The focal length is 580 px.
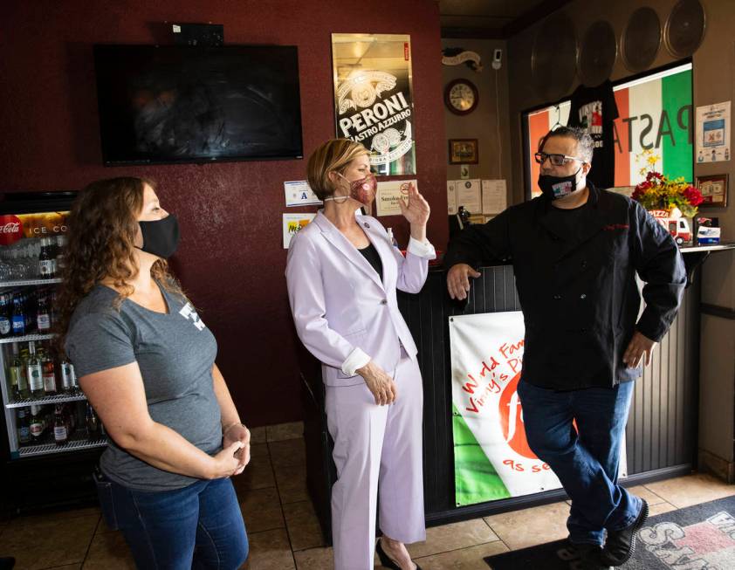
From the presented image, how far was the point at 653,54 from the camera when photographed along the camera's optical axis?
3936 mm

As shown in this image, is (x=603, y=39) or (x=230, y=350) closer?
(x=230, y=350)

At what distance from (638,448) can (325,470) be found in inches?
64.6

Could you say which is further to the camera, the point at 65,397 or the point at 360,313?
the point at 65,397

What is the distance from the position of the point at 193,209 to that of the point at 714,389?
316 centimetres

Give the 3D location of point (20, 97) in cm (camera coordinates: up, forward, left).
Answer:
(108, 333, 200)

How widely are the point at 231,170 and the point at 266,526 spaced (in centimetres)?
211

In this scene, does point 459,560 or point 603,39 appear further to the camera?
point 603,39

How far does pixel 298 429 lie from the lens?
397 centimetres

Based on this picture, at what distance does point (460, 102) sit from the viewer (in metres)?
5.87

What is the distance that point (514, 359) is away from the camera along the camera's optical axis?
8.97 ft

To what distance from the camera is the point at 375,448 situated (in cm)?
208

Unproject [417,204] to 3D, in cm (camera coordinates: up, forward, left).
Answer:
(30, 216, -19)

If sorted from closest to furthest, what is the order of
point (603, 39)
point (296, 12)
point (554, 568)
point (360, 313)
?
point (360, 313) → point (554, 568) → point (296, 12) → point (603, 39)

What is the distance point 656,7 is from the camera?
3.87m

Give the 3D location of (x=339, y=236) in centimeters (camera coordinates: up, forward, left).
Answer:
(17, 206, 10)

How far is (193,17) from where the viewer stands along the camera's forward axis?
3.48 metres

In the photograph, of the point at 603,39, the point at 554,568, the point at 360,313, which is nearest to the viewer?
the point at 360,313

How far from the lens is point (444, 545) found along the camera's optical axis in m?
2.58

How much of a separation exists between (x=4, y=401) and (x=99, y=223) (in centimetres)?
221

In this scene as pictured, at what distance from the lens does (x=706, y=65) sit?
3135 millimetres

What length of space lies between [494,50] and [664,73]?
2.24 m

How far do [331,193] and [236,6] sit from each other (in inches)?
82.8
